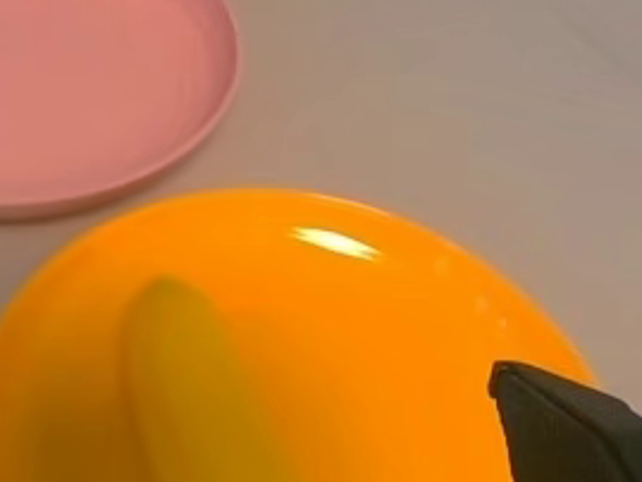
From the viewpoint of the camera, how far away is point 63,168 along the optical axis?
0.335 metres

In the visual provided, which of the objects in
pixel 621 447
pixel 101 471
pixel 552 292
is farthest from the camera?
pixel 552 292

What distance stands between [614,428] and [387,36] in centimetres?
33.6

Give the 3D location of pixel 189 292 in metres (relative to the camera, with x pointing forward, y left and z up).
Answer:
(0.304, 0.043, -0.017)

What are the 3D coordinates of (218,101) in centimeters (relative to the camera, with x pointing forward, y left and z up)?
(36.0, 3.9, 5.2)

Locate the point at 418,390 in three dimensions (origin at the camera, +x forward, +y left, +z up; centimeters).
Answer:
(31.1, -3.1, -4.9)

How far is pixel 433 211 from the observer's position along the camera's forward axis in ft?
1.208

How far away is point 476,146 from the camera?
0.396 m

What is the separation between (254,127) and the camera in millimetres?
370

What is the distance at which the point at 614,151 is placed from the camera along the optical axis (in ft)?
1.357

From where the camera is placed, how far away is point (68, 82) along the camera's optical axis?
361mm

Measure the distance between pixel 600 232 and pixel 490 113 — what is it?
6.7 centimetres

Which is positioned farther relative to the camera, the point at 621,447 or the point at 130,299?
the point at 130,299

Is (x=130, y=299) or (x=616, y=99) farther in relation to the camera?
(x=616, y=99)

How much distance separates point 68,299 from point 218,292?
0.052 metres

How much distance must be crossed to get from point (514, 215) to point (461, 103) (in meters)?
0.059

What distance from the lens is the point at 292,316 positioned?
31.4 cm

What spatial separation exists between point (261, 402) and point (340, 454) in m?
0.029

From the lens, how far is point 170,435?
276 millimetres

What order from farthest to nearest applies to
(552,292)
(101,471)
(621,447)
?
1. (552,292)
2. (101,471)
3. (621,447)

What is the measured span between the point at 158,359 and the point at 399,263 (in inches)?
3.74

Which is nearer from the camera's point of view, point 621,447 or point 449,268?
point 621,447

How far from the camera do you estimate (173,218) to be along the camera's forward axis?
1.027ft
